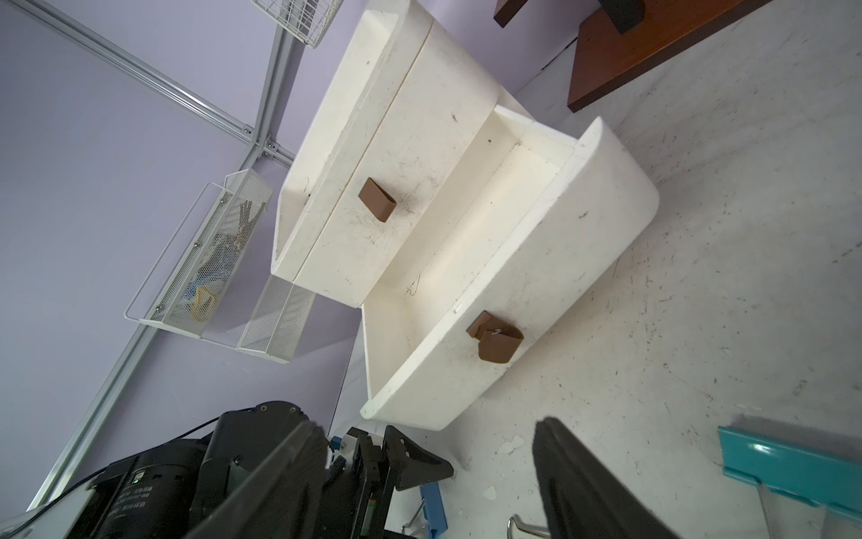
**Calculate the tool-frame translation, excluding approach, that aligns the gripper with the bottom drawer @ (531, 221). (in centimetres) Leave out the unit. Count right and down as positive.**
6.3, -2.7

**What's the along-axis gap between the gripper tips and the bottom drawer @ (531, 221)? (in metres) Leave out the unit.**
0.114

